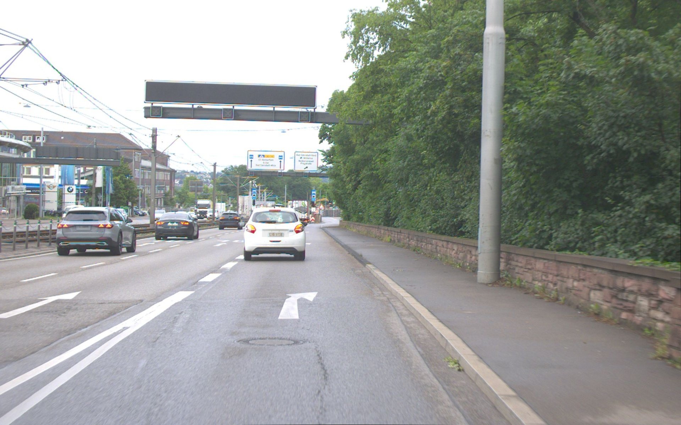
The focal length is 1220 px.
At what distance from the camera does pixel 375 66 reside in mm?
42502

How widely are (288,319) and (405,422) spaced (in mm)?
6457

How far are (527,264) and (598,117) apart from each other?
3000mm

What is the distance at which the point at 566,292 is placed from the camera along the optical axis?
662 inches

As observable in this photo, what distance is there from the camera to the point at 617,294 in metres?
14.1

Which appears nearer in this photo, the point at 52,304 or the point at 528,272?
the point at 52,304

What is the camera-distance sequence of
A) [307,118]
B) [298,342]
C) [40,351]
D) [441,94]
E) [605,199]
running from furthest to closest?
[307,118] > [441,94] > [605,199] > [298,342] > [40,351]

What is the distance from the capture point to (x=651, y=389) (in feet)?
30.2

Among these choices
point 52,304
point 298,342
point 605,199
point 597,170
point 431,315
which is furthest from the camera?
point 605,199

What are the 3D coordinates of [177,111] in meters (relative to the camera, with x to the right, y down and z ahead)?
(-7.16, -4.30, 54.09)

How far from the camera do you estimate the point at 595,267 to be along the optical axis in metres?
15.3

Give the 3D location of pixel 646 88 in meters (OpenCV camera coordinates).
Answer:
(4.31, -1.66, 16.98)

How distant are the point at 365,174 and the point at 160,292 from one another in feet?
196

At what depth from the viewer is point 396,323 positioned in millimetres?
14645

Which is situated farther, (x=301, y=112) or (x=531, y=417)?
(x=301, y=112)

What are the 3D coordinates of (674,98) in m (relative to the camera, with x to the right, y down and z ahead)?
(5.31, -1.71, 19.16)

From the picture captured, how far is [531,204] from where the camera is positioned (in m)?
23.6

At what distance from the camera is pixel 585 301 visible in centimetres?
1578

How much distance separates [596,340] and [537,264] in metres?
6.94

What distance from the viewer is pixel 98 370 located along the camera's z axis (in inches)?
402

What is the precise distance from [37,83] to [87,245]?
10.0m

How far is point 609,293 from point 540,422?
713 cm

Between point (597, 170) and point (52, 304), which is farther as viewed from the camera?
point (597, 170)
